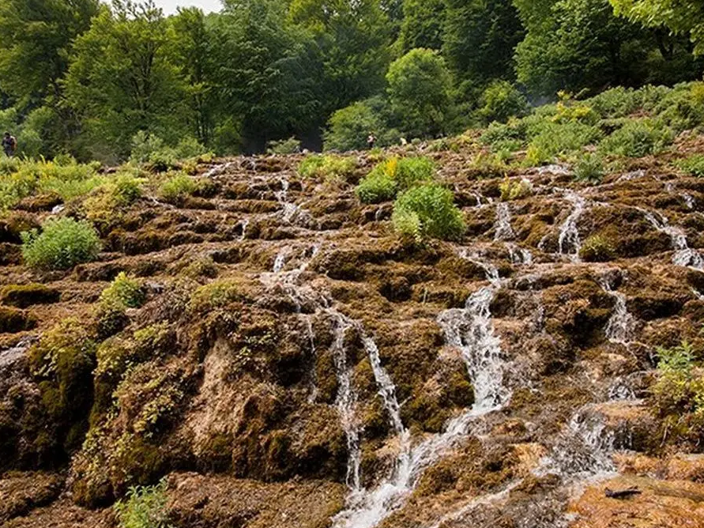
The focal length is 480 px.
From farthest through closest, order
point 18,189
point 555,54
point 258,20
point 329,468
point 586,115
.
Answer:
point 258,20 → point 555,54 → point 586,115 → point 18,189 → point 329,468

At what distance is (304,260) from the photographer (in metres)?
9.47

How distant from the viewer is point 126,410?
624 cm

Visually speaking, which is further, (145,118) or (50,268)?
(145,118)

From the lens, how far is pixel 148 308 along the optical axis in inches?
296

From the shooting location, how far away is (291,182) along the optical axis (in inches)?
627

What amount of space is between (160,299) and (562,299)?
6334 millimetres

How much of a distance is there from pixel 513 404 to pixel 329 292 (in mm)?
3430

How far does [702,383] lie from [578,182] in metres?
9.19

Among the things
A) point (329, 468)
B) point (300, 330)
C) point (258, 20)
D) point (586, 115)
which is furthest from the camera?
point (258, 20)

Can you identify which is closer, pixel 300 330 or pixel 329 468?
pixel 329 468

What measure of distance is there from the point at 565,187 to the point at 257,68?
27.1m

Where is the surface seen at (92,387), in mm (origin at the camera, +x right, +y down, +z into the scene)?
(-3589, 1717, 6675)

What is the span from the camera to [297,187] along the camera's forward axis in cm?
1569

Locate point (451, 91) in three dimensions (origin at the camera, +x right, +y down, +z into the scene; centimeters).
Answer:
(653, -1127, 3104)

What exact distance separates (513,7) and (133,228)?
111 ft

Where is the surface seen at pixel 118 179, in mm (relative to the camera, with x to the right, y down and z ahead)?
(-6760, -2433, 13968)

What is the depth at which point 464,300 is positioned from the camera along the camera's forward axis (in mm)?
7863

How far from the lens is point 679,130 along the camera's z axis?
52.9ft

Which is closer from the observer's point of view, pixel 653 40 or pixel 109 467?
pixel 109 467

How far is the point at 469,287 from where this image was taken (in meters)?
8.18

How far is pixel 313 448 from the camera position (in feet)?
18.4

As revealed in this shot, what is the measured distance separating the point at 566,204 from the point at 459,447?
778 centimetres
